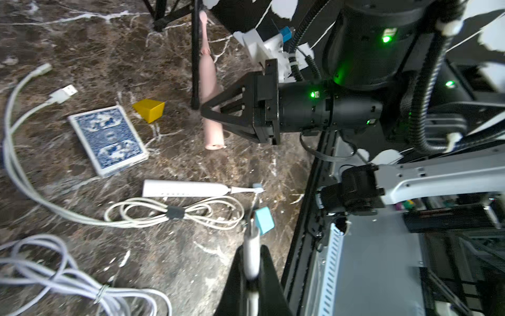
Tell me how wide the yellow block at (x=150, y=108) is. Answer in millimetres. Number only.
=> 38
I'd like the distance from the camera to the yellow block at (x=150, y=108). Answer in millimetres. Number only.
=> 292
